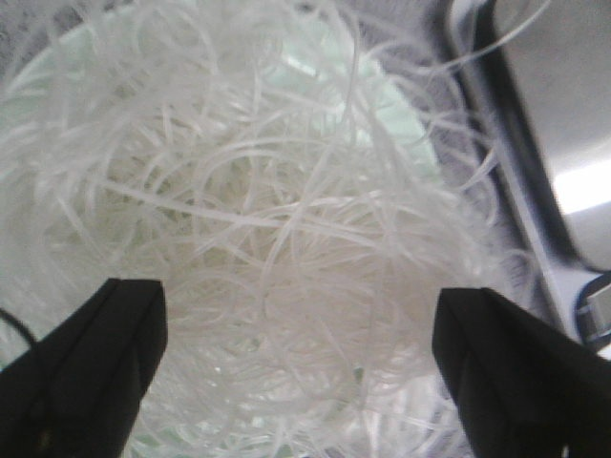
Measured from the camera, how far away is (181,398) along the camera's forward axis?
0.183 m

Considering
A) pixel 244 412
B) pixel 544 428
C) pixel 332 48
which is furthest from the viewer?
pixel 332 48

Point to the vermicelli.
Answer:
(277,238)

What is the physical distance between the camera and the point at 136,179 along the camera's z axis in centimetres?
18.8

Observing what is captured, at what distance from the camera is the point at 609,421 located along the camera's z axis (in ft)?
0.209

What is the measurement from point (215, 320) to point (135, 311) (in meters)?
0.100

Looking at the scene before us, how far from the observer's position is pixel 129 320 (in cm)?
9.0

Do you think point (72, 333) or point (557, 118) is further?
point (557, 118)

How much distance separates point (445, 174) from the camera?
0.225m

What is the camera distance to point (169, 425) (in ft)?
0.596

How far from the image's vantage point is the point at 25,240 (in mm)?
173

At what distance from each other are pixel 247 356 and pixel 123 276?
59 millimetres

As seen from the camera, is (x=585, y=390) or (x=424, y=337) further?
(x=424, y=337)

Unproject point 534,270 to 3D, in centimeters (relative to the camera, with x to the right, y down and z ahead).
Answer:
(11.4, 3.2, 23.7)

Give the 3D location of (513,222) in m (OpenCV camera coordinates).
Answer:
(0.102, 0.007, 0.232)

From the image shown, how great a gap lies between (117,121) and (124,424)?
133 mm

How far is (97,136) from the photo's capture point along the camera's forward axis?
0.602ft

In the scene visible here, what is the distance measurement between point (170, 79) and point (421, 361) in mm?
164
